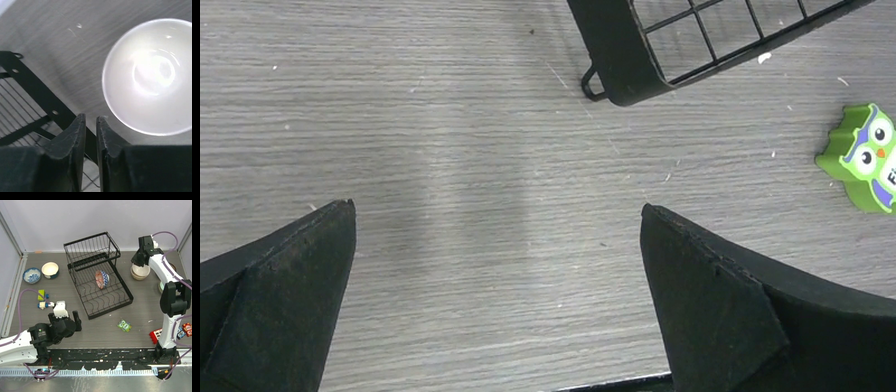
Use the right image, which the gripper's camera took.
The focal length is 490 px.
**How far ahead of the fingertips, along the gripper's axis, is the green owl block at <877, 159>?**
11.4 cm more.

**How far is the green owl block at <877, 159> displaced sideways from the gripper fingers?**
That's 24.1 cm to the right.

